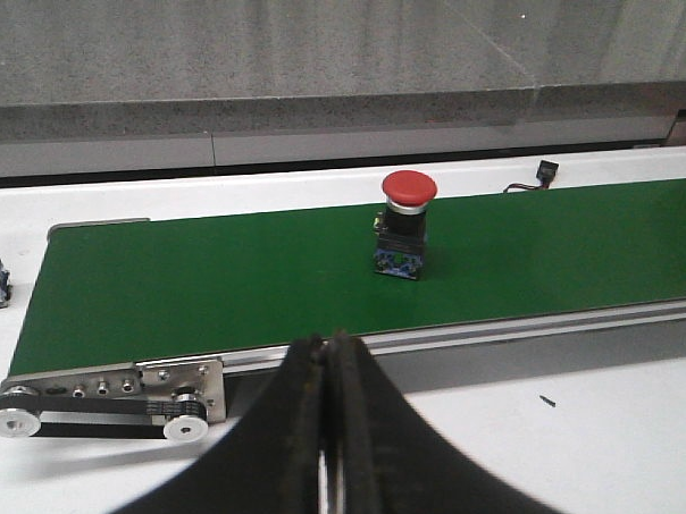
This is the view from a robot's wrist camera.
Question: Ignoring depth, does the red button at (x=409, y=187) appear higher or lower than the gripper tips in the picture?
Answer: In the picture, the red button at (x=409, y=187) appears higher than the gripper tips.

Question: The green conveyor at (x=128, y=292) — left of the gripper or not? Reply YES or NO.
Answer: YES

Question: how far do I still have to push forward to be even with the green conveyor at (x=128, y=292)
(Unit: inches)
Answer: 10.7 inches more.

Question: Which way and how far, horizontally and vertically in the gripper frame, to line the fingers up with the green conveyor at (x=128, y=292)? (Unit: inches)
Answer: You'd move 5.4 inches to the left and 3.9 inches down.

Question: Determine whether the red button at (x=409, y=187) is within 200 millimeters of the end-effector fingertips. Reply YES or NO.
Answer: NO

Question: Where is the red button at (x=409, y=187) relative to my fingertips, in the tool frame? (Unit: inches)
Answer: Using the gripper's own axes, the move from the fingertips to the red button at (x=409, y=187) is 2.5 inches to the right, 1.0 inches down and 11.3 inches forward.

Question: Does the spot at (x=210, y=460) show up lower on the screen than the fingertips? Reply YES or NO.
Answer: YES.

